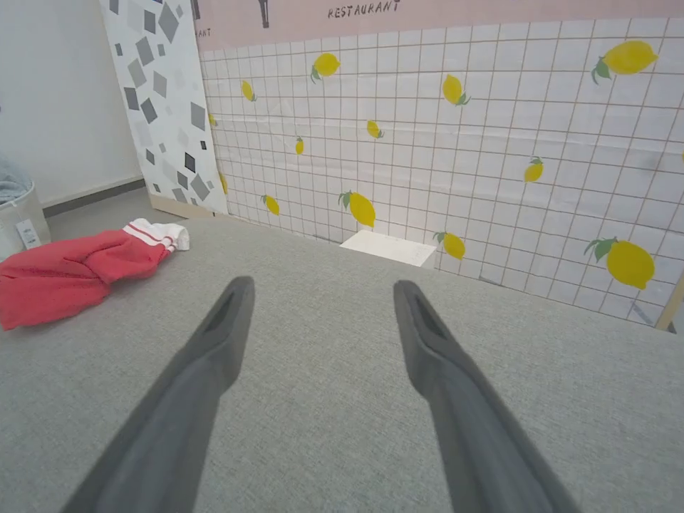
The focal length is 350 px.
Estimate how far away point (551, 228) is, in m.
0.70
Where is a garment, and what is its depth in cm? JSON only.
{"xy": [50, 282], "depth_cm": 31.4}
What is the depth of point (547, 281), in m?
0.75
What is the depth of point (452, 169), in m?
0.77
